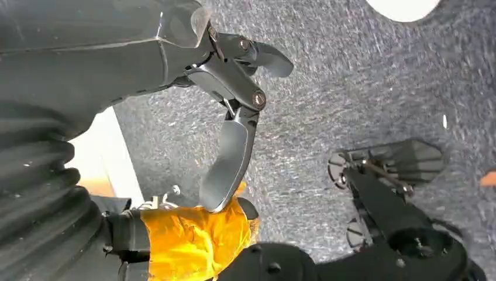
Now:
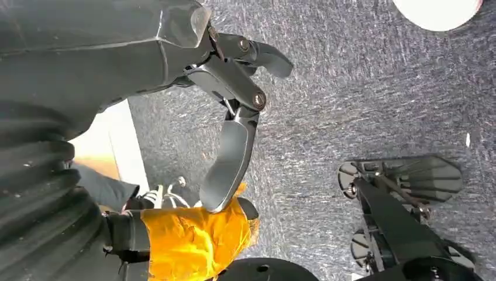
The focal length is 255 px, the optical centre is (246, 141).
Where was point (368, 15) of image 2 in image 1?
[341, 11]
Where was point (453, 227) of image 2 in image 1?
[440, 206]
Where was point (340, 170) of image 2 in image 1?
[329, 162]
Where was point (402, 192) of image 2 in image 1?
[390, 177]
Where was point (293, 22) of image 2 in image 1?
[271, 23]
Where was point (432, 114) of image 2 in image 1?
[410, 100]
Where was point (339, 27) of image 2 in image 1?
[315, 25]
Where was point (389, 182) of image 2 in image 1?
[376, 169]
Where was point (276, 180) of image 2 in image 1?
[269, 179]
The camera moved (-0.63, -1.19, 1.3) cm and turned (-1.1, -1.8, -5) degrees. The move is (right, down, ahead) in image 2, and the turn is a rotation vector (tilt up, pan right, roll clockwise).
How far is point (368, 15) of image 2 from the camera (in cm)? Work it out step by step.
In image 1: (341, 11)
Lens distortion: small
With the camera's turn undone = (341, 11) rotated by (1.1, 1.8, 5) degrees = (363, 12)
Shift in x = 363 − 368 = -5 px, too small to triangulate
Depth ≈ 58.0 cm
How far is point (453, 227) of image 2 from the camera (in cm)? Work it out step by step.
In image 1: (440, 206)
Lens distortion: small
With the camera's turn undone = (440, 206) rotated by (1.1, 1.8, 5) degrees = (445, 220)
Shift in x = 445 − 453 = -8 px, too small to triangulate
Depth ≈ 52.2 cm
